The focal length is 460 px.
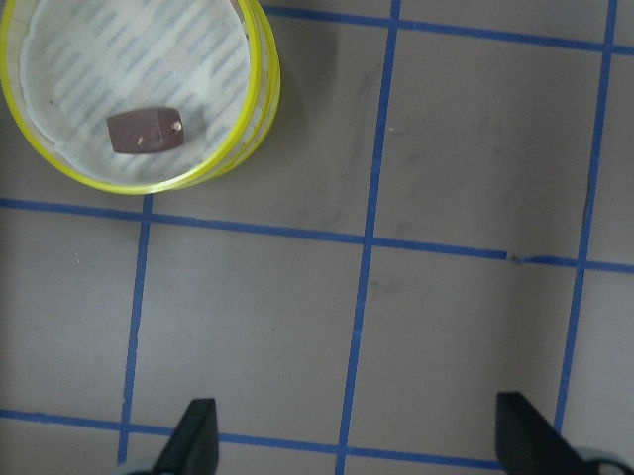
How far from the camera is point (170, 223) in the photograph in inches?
19.65

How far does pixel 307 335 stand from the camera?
50.6 cm

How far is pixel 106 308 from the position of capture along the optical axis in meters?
0.502

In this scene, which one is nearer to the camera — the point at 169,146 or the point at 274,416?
the point at 169,146

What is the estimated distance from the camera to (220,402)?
0.509 metres

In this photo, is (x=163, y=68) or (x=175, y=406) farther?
(x=175, y=406)

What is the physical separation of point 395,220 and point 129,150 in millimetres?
276

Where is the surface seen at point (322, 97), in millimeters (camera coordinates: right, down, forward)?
(-1, -148, 494)

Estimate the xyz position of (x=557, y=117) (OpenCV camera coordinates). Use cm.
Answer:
(25.4, -12.7, 49.6)

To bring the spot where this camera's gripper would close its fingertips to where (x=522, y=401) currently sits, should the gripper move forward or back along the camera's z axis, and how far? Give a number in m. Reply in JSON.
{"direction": "back", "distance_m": 0.024}

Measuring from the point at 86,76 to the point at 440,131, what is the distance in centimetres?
35.2

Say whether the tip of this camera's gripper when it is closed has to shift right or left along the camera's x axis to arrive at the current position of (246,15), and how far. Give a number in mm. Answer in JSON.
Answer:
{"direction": "left", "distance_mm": 74}

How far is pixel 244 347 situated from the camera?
0.506 metres

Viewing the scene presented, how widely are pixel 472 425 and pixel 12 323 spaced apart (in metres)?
0.523

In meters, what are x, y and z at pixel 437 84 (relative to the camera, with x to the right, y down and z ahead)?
(0.123, -0.162, 0.494)

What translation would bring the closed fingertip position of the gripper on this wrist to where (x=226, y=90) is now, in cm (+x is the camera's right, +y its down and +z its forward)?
(-9.7, -18.8, 24.7)

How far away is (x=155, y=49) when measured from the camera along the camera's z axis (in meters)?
0.407

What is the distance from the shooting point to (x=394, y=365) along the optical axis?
0.508 meters

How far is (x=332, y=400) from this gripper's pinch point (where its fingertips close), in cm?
37.2

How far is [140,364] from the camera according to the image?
506mm

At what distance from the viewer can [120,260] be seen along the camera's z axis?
500 mm

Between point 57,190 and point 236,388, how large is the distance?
0.956ft

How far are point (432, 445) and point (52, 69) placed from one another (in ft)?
1.772

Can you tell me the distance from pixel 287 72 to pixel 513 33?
24.7 cm

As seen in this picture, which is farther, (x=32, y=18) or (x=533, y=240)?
(x=533, y=240)
